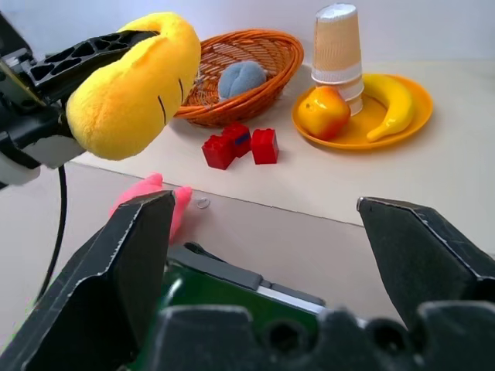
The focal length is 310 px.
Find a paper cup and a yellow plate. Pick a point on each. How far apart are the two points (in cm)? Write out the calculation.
Paper cup: at (337, 45), depth ≈ 38.9 cm
Yellow plate: at (351, 138), depth ≈ 41.2 cm
Difference across the image ≈ 11.8 cm
Depth difference = 41.2 - 38.9 = 2.3 cm
Distance = √(difference across the image² + depth difference²) = √(11.8² + 2.3²) = 12.0 cm
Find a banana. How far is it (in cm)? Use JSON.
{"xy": [382, 88], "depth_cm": 43.3}
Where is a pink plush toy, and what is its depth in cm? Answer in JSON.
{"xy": [151, 185], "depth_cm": 37.3}
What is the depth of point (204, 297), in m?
0.22
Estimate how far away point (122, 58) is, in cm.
14.4
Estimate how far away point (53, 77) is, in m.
0.15
